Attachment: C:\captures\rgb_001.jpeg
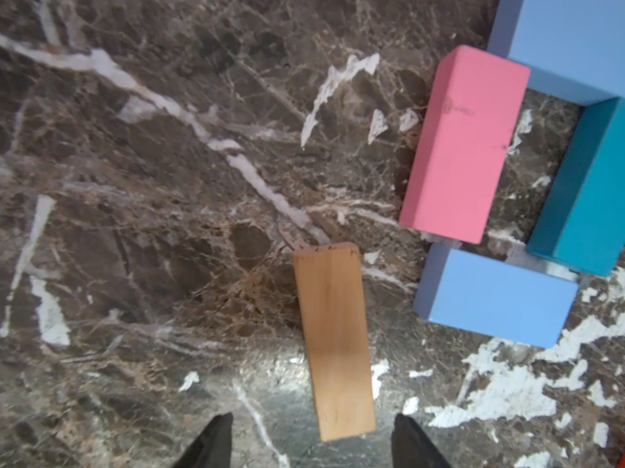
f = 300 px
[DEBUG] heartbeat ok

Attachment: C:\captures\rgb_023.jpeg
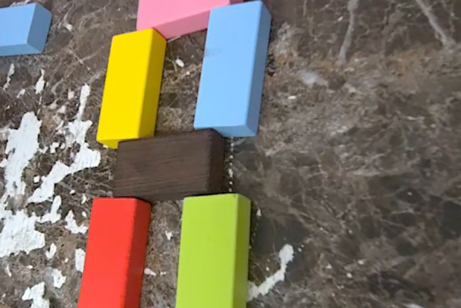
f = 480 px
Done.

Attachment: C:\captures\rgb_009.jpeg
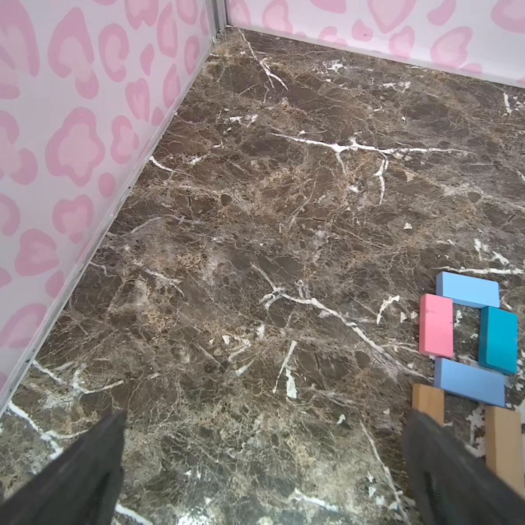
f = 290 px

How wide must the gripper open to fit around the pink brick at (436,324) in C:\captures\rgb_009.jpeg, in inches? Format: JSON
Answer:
{"result_in": 1.4}
